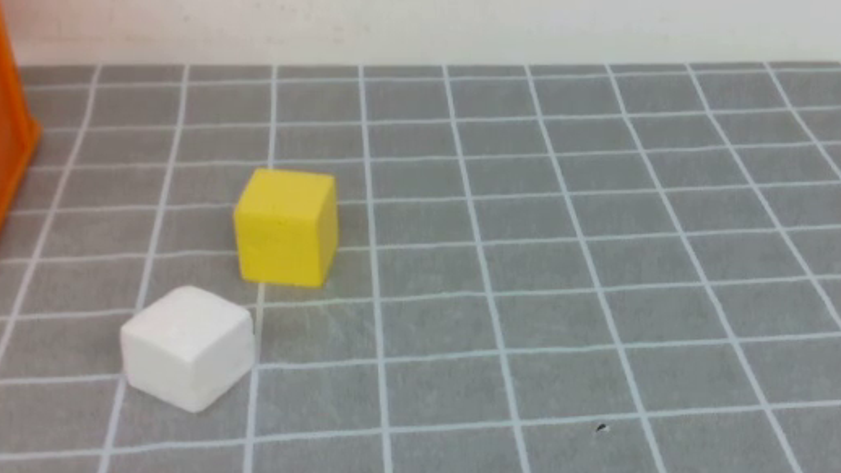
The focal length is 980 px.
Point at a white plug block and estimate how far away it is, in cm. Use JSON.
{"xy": [185, 347], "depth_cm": 35.8}
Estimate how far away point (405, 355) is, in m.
0.404
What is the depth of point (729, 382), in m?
0.403
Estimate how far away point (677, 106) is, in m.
0.583
